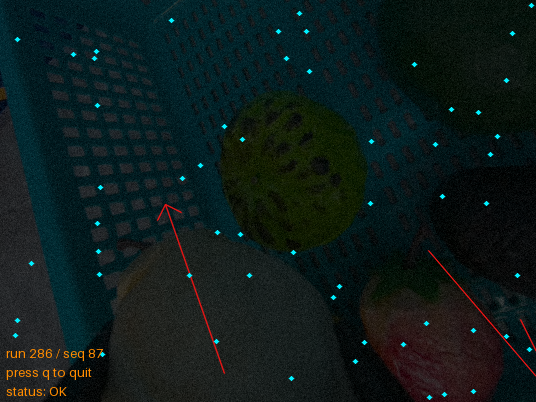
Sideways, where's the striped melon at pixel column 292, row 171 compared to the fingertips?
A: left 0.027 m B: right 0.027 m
B
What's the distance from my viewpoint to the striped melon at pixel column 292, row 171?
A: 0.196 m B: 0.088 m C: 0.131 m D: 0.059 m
C
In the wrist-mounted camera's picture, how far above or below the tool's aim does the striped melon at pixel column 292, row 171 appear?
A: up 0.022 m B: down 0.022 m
A
